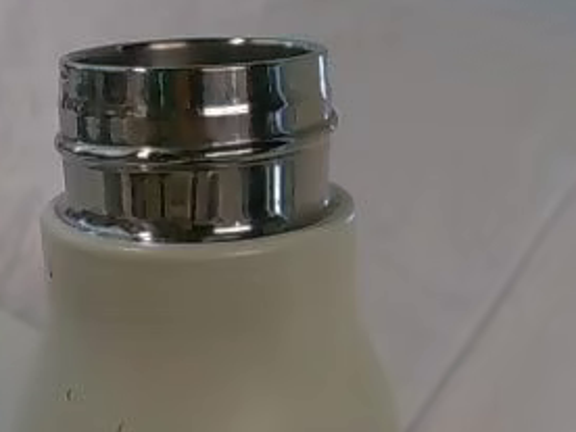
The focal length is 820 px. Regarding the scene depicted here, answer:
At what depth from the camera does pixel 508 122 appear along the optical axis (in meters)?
0.519

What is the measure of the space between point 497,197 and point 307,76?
0.423 metres

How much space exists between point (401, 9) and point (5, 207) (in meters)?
0.330

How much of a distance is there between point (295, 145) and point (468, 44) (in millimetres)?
428

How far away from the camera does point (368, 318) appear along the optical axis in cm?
55.4

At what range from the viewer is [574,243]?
51.4 centimetres

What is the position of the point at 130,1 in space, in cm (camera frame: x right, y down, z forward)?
(-11.1, -14.9, 58.8)

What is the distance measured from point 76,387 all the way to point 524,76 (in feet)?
1.447

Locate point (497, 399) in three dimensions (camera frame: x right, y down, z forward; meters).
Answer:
(0.133, 0.118, 0.534)

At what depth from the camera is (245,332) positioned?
116mm

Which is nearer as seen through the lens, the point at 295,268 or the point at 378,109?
the point at 295,268

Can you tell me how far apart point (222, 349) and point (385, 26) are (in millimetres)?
448

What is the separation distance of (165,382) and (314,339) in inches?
0.91

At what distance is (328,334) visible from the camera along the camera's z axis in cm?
12.5

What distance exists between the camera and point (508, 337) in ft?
1.735

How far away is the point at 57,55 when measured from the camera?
0.609 m

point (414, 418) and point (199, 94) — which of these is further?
point (414, 418)

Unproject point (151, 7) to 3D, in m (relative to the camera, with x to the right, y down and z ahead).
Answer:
(-0.095, -0.143, 0.584)

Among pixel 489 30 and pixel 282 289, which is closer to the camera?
pixel 282 289

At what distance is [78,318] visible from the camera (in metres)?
0.120

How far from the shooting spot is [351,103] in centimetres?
54.7
